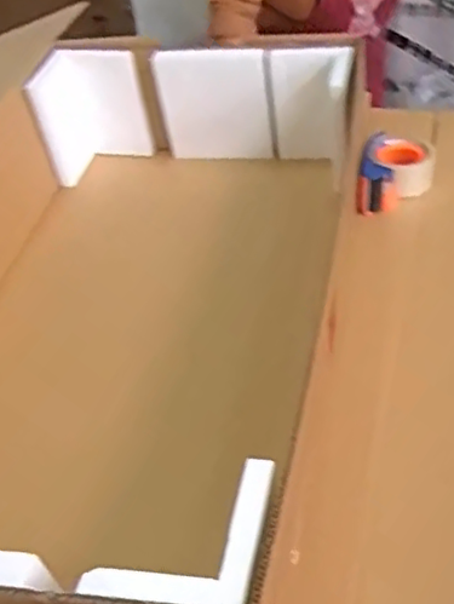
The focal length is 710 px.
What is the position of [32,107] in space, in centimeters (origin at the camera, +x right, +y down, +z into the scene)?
(-28.0, -27.8, 110.9)

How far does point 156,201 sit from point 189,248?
0.480ft

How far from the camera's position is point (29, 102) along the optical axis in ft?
3.614

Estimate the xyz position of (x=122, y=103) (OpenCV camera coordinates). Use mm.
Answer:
(-168, -322, 1245)

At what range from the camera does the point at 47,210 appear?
114.3 cm

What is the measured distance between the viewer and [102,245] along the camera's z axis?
101.6cm

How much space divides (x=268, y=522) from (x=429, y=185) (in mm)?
756

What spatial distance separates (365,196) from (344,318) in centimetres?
24.7

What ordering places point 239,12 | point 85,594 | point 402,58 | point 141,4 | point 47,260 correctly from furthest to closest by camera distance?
point 141,4, point 402,58, point 239,12, point 47,260, point 85,594

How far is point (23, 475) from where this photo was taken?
761 millimetres

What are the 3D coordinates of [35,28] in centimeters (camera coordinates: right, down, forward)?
(-32.8, -46.9, 134.5)

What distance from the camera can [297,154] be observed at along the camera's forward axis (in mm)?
1178

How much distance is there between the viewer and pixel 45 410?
2.587 ft

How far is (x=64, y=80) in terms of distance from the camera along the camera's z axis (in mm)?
1180

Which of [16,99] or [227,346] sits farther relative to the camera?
[16,99]

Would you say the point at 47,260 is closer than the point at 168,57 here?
Yes

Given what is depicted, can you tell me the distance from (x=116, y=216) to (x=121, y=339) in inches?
13.00

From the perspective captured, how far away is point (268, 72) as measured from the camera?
1098 mm

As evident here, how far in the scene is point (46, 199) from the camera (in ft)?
3.810

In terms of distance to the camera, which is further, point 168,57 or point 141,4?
point 141,4

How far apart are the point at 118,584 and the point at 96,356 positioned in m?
0.366

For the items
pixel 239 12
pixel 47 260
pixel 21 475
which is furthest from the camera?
pixel 239 12

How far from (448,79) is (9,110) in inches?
44.67
